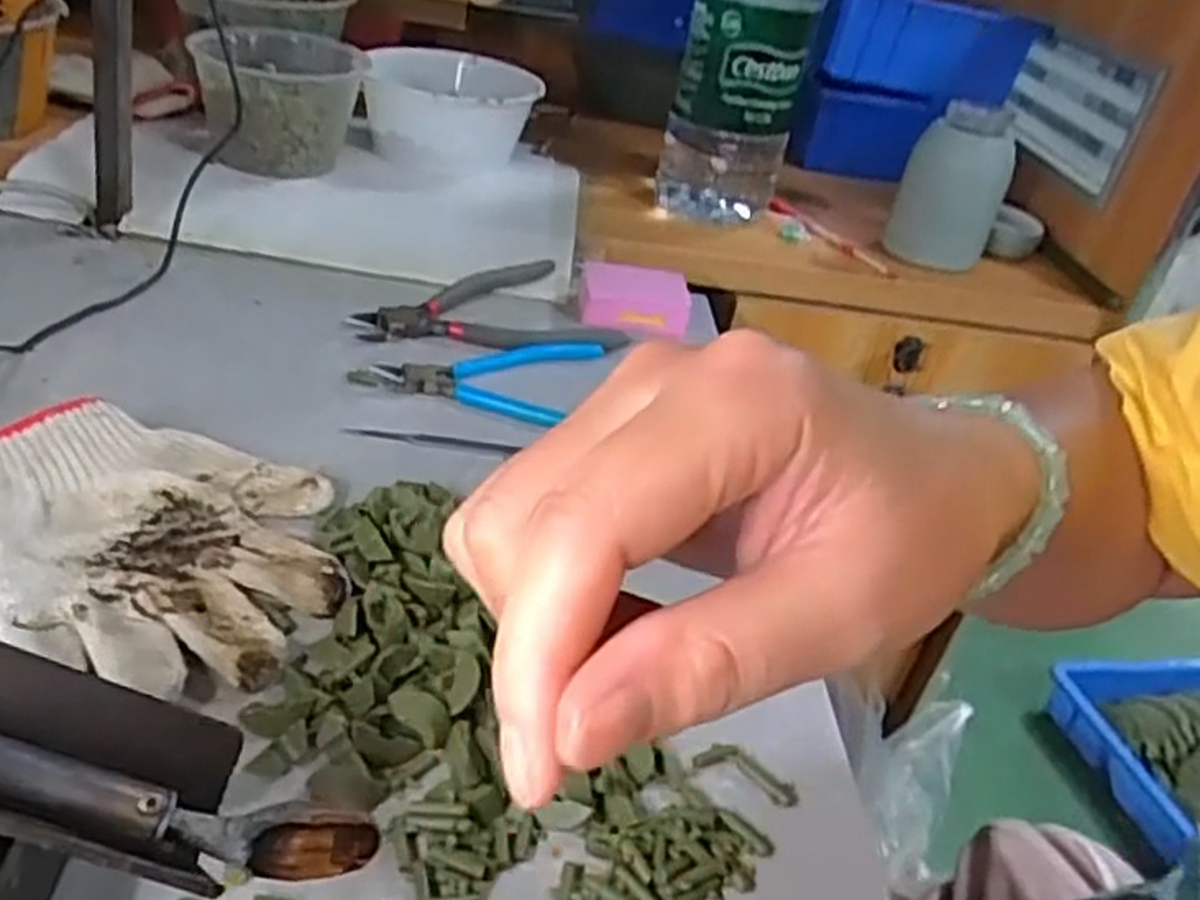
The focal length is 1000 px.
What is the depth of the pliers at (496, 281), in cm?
66.4
